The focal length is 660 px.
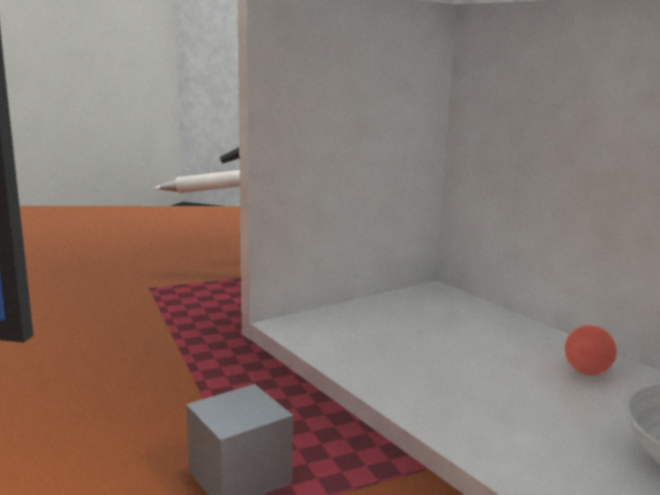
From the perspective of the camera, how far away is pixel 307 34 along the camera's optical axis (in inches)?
22.52

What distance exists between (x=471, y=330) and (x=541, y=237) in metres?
0.110

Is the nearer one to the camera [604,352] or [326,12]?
[604,352]

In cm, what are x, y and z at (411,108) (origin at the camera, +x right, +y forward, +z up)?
(8.2, 65.9, 13.9)

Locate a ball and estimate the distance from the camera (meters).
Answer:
(590, 350), 0.503 meters

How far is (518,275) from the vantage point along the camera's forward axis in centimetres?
64.3

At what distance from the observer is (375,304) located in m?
0.664

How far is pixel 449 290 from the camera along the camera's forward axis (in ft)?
2.330

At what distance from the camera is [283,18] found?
555mm

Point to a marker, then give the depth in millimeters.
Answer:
(202, 182), 730 millimeters

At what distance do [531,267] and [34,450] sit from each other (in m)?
0.443

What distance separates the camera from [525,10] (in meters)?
0.593

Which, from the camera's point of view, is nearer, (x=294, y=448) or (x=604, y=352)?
(x=294, y=448)

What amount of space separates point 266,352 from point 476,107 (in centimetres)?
31.6

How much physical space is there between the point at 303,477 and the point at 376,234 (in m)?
0.308

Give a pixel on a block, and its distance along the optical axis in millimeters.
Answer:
[239, 442], 381 millimeters

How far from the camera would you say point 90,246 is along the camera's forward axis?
2.920 ft

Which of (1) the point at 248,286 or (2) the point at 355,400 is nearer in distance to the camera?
(2) the point at 355,400

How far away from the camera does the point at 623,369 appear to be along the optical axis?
533mm

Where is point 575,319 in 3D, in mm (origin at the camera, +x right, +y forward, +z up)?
(225, 593, -66)
